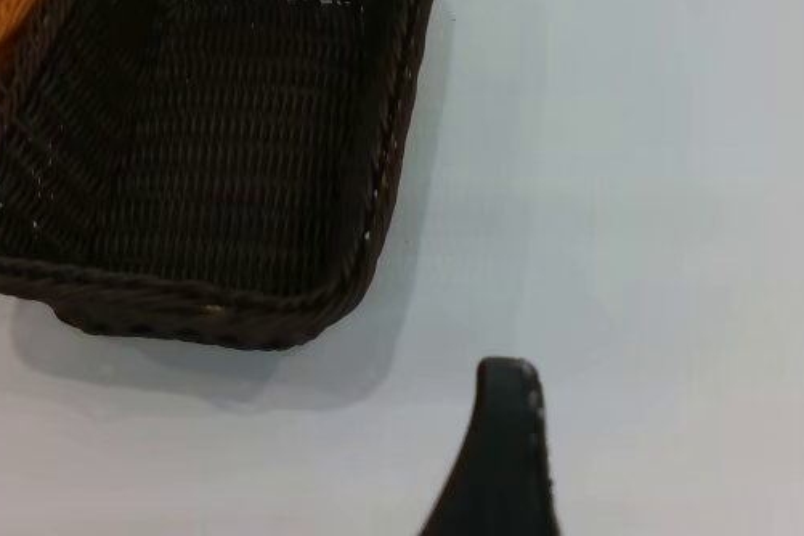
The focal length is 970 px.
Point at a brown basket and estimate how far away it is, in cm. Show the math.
Pixel: (186, 162)
Edges: (16, 55), (405, 137)
Size in the image = √((405 − 16)² + (137 − 55)²) = 398 px
Actual size ≈ 21.1 cm
Depth = focal length × actual size / size in the image = 970 × 21.1 / 398 = 51.4 cm
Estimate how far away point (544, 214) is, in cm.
54.1
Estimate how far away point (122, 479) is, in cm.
46.6
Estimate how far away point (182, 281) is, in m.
0.437
